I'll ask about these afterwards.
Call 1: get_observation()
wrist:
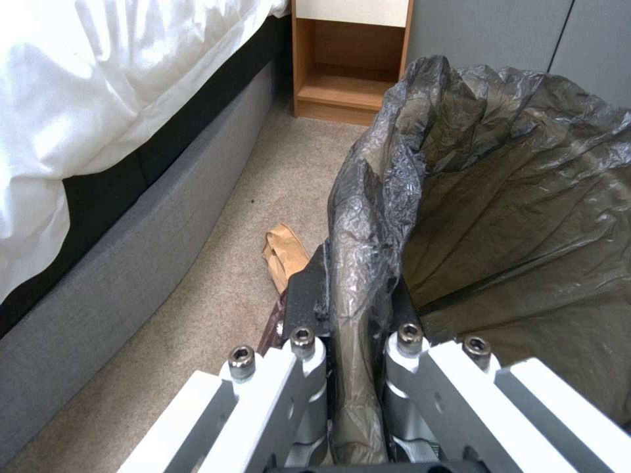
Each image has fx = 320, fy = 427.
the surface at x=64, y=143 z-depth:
406 millimetres
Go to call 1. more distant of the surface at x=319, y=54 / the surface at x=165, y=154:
The surface at x=319, y=54
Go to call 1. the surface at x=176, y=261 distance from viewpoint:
735 millimetres
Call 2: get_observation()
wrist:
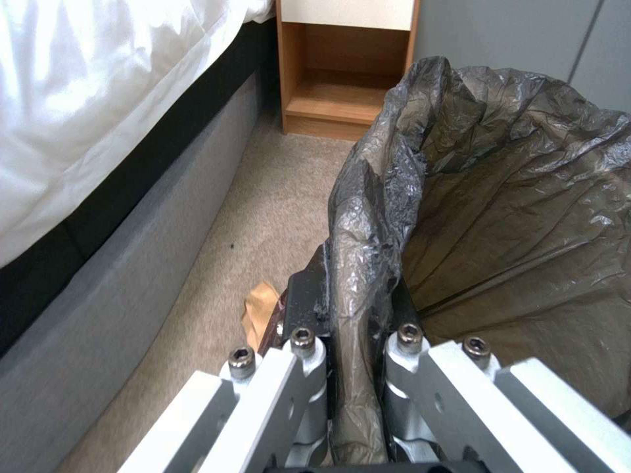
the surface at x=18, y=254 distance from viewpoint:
373 millimetres
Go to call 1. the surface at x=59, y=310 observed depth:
514 millimetres
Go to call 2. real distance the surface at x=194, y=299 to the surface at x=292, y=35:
734 millimetres
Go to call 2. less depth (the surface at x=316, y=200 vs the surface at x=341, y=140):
The surface at x=316, y=200
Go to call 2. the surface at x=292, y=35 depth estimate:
1064 millimetres
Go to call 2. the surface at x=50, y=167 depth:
379 millimetres
